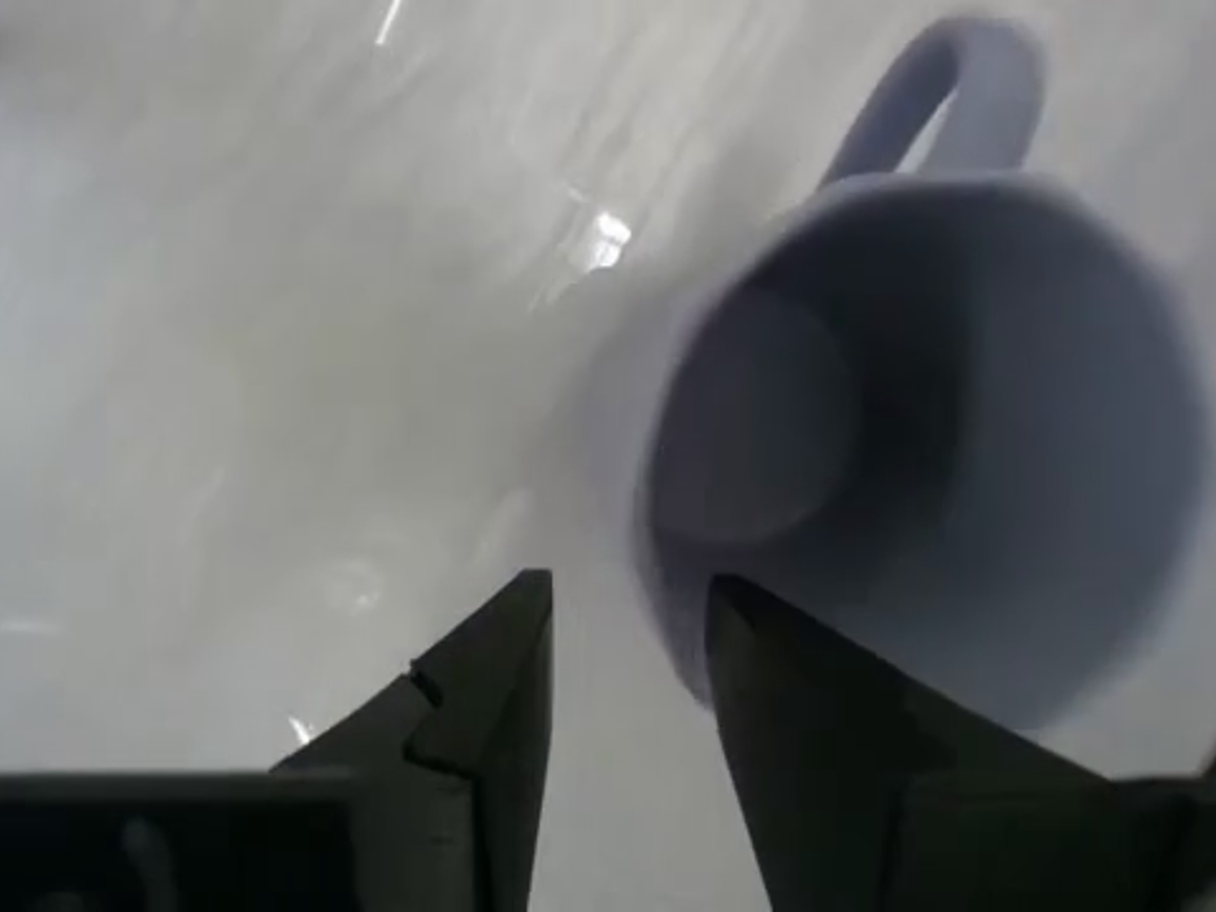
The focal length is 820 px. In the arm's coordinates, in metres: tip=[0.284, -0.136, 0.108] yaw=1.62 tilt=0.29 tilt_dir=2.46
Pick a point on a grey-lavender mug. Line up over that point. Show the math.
Grey-lavender mug: at (933, 431)
Where the gripper would land: (517, 481)
Error right in the picture ≈ 0.094 m
Error up in the picture ≈ 0.015 m
Picture right, in the arm's axes = (cos(yaw), sin(yaw)) = (cos(1.62), sin(1.62)) = (-0.049, 0.999)
Picture up, in the arm's axes = (-sin(yaw), cos(yaw)) = (-0.999, -0.049)
Move = error right · picture right + error up · picture up = 0.094 · (-0.049, 0.999) + 0.015 · (-0.999, -0.049) = (-0.020, 0.093) m
Goal = tip + move = (0.284, -0.136) + (-0.020, 0.093) = (0.264, -0.043) m
Distance to move = √((-0.020)² + 0.093²) = 0.095 m
Lined up before moving (within 0.02 m)? 0.095 ≥ 0.02, so no
